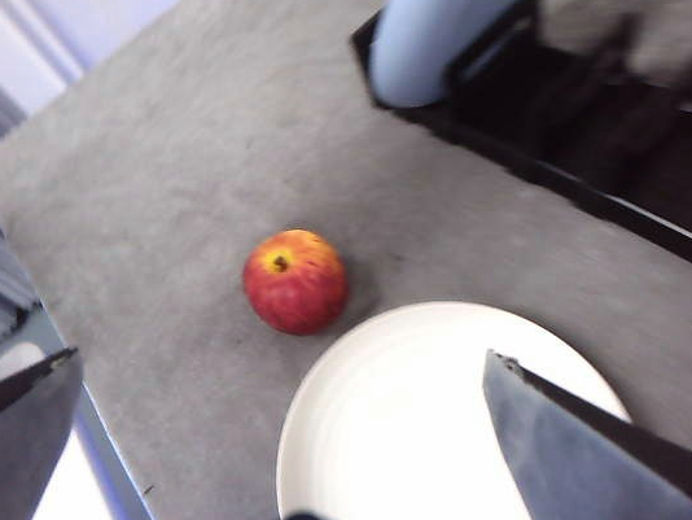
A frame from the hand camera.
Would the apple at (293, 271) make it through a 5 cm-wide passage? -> No.
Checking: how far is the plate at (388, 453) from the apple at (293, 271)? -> 13.1 cm.
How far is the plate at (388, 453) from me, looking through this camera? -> 36.7 cm.
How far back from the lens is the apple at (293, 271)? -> 39.7 cm.
